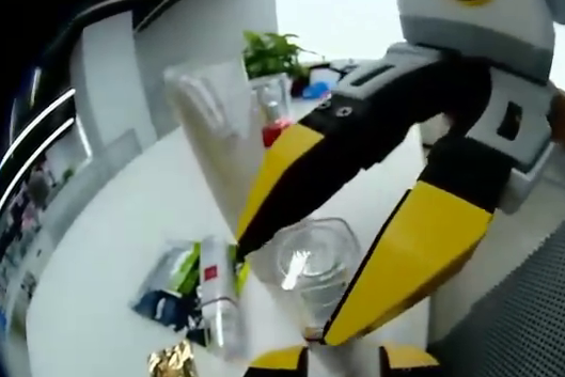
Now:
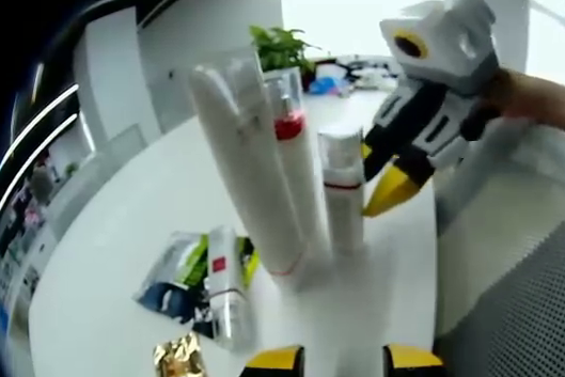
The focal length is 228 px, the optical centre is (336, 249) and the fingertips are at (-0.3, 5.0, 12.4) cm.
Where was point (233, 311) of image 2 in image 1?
[225, 319]
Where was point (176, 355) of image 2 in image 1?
[170, 362]
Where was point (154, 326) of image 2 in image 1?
[148, 334]
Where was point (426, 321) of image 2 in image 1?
[420, 324]
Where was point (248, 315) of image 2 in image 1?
[240, 324]
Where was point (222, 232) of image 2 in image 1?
[214, 240]
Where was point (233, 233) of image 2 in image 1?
[224, 242]
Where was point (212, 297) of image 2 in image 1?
[204, 305]
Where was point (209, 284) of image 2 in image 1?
[202, 292]
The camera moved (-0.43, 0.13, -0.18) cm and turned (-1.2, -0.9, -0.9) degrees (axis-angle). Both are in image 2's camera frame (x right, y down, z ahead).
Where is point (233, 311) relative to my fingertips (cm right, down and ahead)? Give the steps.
Same point in image 1: (225, 319)
Lens distortion: too large to triangulate
Depth by eye ≈ 16.1 cm
Right of the camera ≈ -8.1 cm
Down from the camera ≈ 4.8 cm
Offset = (right, down, depth) - fingertips = (-8.1, 4.8, 16.1) - (-0.3, 5.0, 12.4) = (-7.8, -0.2, 3.7) cm
Between the fingers? no
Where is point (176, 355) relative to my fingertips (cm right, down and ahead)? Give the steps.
Same point in image 1: (170, 362)
Lens distortion: too large to triangulate
Depth by eye ≈ 15.5 cm
Right of the camera ≈ -14.8 cm
Down from the camera ≈ 9.8 cm
Offset = (right, down, depth) - fingertips = (-14.8, 9.8, 15.5) - (-0.3, 5.0, 12.4) = (-14.5, 4.8, 3.1) cm
Between the fingers? no
